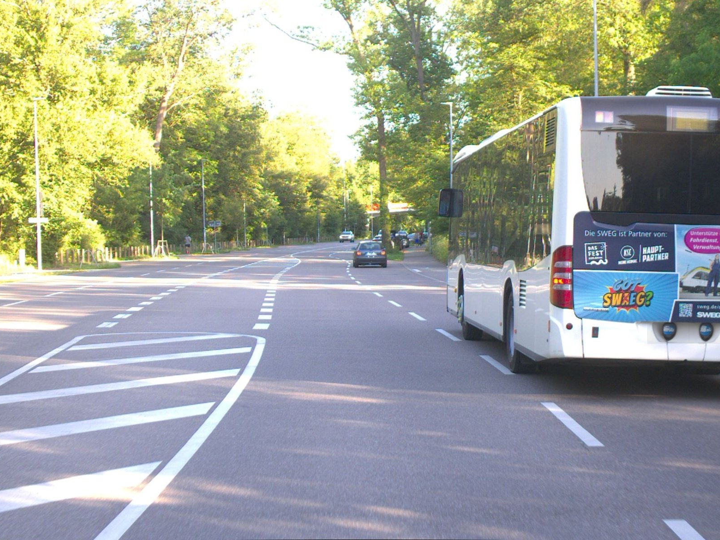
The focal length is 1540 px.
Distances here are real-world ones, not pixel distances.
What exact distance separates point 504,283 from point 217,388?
5.21 m

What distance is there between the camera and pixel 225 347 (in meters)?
20.9

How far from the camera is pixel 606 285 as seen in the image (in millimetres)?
13689

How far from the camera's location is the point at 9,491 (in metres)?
9.17

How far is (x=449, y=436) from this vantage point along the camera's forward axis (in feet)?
39.1

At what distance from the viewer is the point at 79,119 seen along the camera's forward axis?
260 ft

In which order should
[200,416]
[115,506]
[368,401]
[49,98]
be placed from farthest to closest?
1. [49,98]
2. [368,401]
3. [200,416]
4. [115,506]

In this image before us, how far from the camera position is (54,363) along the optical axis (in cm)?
1788

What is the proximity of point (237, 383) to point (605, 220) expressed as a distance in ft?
14.4

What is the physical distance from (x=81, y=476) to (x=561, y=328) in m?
6.06

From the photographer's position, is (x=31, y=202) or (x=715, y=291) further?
(x=31, y=202)

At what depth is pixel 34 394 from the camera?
14.6 meters

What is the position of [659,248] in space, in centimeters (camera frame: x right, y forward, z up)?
(266, 1367, 19)

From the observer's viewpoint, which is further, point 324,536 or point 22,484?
point 22,484

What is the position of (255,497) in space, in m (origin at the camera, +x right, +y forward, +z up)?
(-0.61, 9.09, -1.33)

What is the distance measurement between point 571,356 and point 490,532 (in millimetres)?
5763

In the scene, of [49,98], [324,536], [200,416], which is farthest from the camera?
[49,98]

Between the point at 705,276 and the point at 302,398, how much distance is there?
3885mm

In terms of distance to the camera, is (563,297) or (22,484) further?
(563,297)

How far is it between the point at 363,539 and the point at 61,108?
72.4 meters

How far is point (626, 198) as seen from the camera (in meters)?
13.6

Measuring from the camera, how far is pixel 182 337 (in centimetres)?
2273

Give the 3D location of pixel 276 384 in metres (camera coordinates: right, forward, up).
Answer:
(-0.86, 15.87, -1.17)
